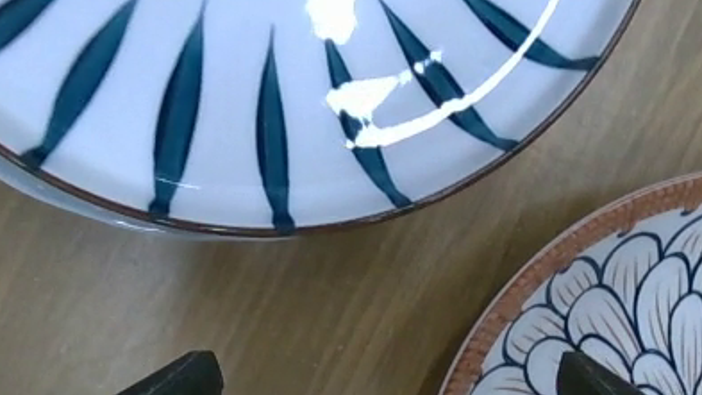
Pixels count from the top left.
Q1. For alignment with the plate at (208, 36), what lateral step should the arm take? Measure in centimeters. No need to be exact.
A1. Best guess: 4 cm to the left.

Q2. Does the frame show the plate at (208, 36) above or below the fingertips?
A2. The plate at (208, 36) appears above the fingertips in the frame.

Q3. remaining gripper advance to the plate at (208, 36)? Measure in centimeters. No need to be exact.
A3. That'd be 7 cm.

